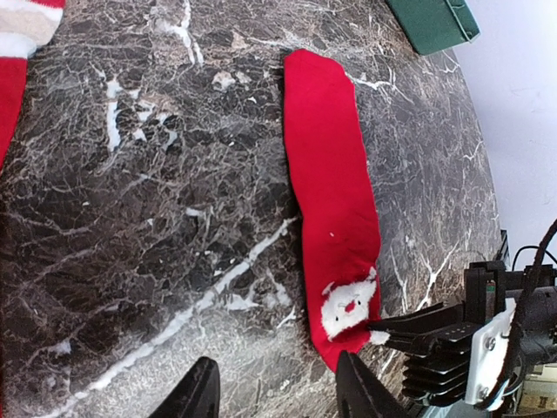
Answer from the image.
Measured from the camera, the closer of the spot at (204, 327) and the spot at (368, 356) is the spot at (204, 327).
Measured from the camera, the closer of the spot at (479, 176) and the spot at (59, 125) is the spot at (59, 125).
Measured from the camera, the closer of the spot at (485, 395) and the spot at (419, 125) is the spot at (485, 395).
Going straight from the spot at (419, 125) to the spot at (485, 395) covers 12 inches.
The segment joining the spot at (204, 327) and the spot at (368, 356) has a length of 6 inches.
The straight-line distance between the spot at (421, 285) and the spot at (59, 125) is 13 inches.
The spot at (421, 285) lies at roughly 11 inches from the camera.
